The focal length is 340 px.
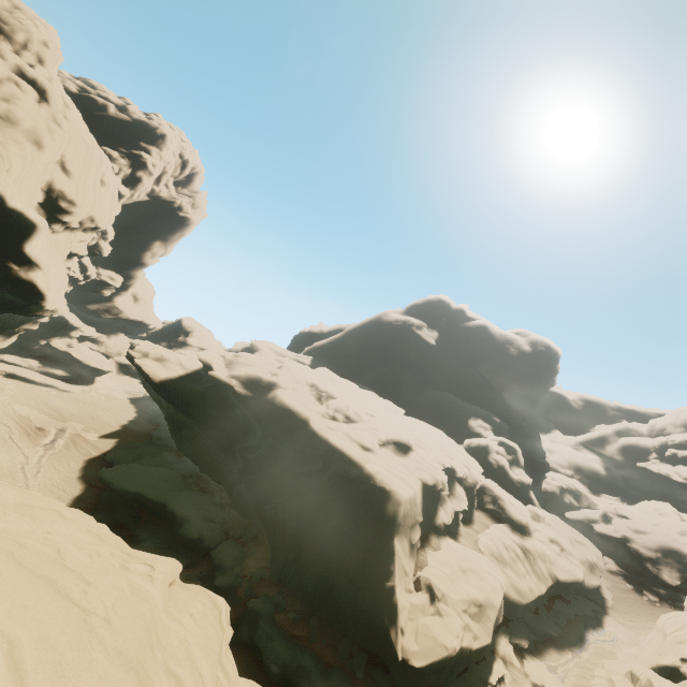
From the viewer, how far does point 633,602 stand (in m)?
33.0

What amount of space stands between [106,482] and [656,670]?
41078mm

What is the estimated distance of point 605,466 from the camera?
71.3 m

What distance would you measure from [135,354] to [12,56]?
30.6m

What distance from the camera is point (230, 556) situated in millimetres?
24938

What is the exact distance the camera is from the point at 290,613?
19.5m

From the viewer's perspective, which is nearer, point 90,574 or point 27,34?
point 90,574

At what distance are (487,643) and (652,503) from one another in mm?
44784

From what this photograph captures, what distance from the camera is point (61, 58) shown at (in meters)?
39.3

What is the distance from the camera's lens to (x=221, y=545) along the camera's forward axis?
85.9ft

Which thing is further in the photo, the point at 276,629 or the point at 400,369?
the point at 400,369

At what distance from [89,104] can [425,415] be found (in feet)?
218

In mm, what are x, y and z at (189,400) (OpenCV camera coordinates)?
(-13544, 5050, 30203)

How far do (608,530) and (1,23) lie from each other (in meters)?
86.4

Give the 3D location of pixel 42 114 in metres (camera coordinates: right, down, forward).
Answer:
(-27.54, -20.96, 31.42)

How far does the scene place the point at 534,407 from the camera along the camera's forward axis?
66.8 metres

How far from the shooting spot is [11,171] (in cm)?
2672

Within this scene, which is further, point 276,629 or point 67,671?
point 276,629

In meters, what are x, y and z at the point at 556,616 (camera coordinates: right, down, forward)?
(16.58, 21.26, 26.73)

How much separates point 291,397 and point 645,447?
7822 centimetres

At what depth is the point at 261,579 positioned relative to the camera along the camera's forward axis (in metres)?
22.5

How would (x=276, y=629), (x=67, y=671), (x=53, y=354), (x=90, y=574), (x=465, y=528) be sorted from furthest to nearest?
(x=53, y=354) > (x=465, y=528) > (x=276, y=629) > (x=90, y=574) > (x=67, y=671)

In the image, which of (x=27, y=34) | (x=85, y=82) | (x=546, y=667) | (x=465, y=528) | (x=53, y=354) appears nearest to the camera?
(x=546, y=667)
